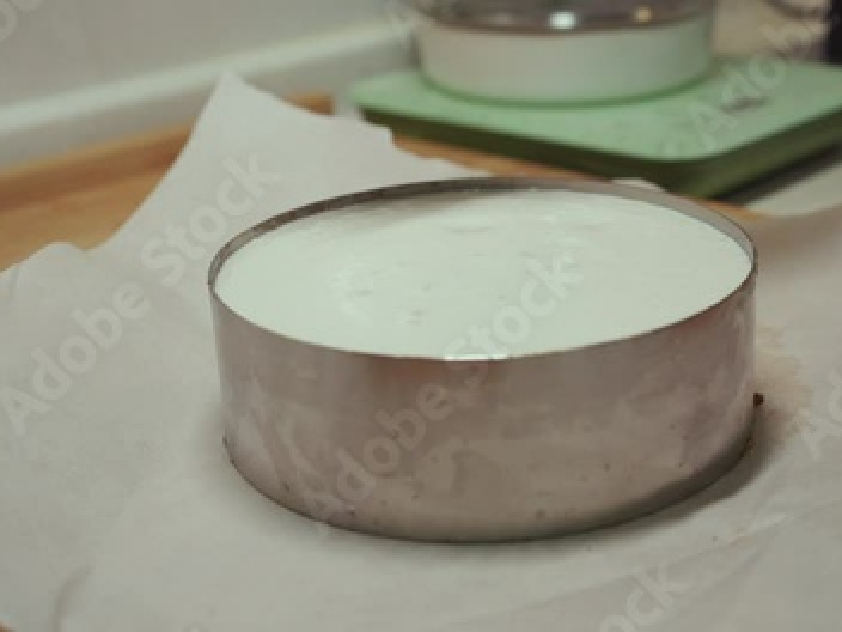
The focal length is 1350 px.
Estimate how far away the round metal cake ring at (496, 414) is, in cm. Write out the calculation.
Endpoints: (217, 373), (755, 328)
Real size: about 18.3 cm
Apparent size = sqrt((755 - 217)^2 + (373 - 328)^2) = 540 px
Distance from the camera = focal length * real size / apparent size = 1350 * 18.3 / 540 = 45.8 cm
